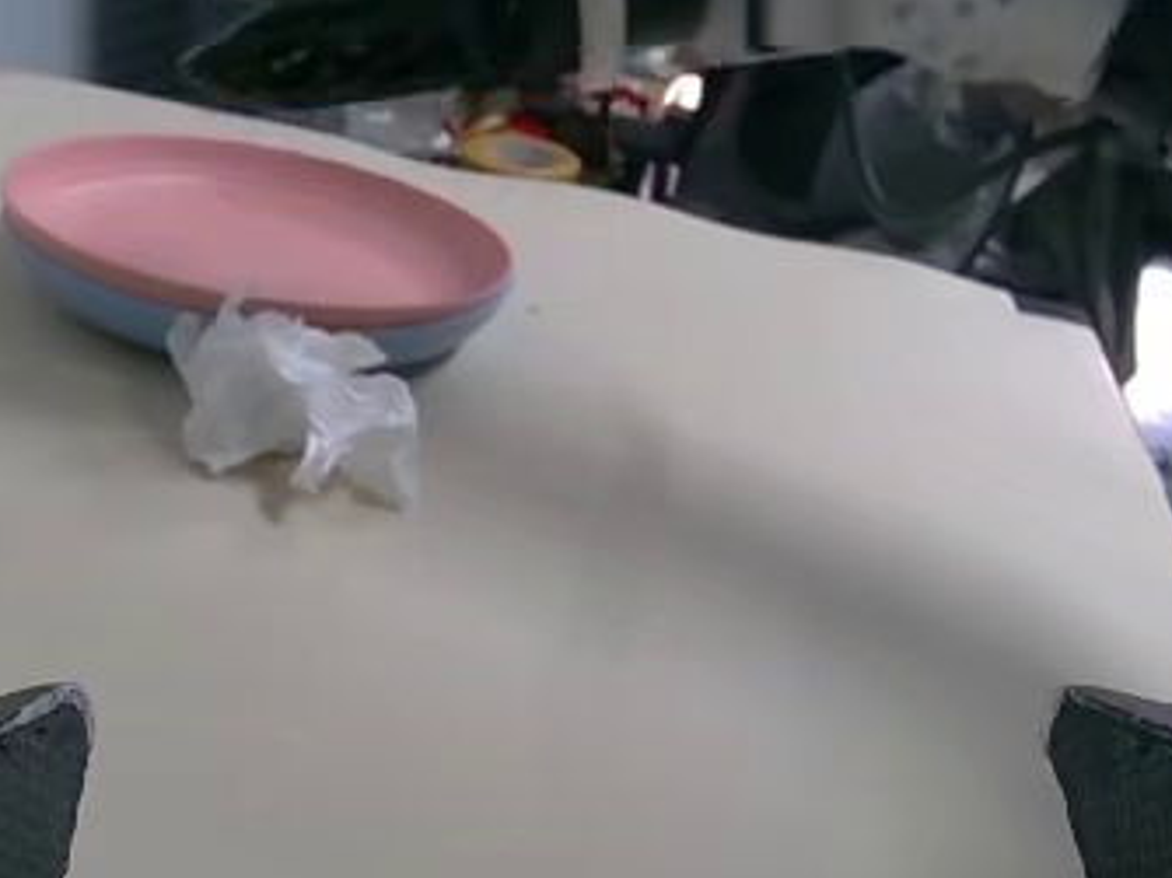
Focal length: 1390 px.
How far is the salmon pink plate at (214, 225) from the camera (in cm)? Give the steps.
True size ≈ 18.8 cm
Edges: (5, 198), (508, 264)
Size in pixels = √((508 − 5)² + (264 − 198)²) = 507 px
Depth = focal length × true size ÷ size in pixels = 1390 × 18.8 ÷ 507 = 51.5 cm
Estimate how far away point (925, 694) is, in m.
0.362
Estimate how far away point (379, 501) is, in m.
0.409
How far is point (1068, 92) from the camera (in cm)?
34.6
